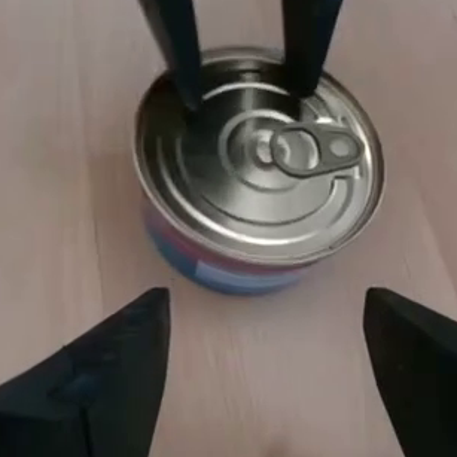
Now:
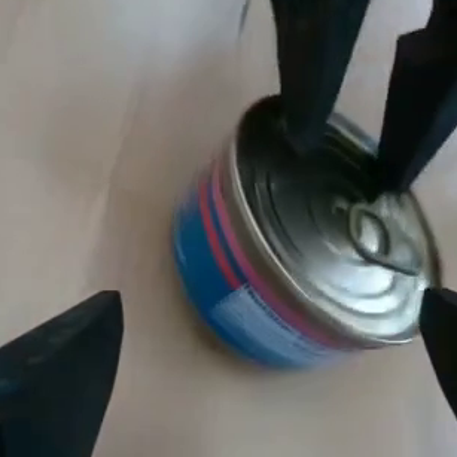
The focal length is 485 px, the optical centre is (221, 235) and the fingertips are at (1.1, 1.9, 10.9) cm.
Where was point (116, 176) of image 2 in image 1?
[90, 147]
